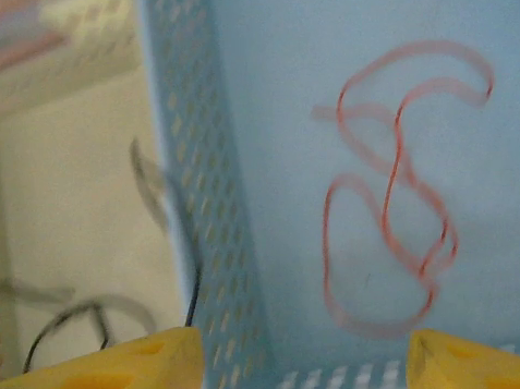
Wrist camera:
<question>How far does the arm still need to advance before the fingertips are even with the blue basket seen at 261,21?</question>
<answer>Approximately 24.3cm.</answer>
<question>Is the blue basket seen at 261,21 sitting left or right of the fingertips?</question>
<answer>Easy: left.</answer>
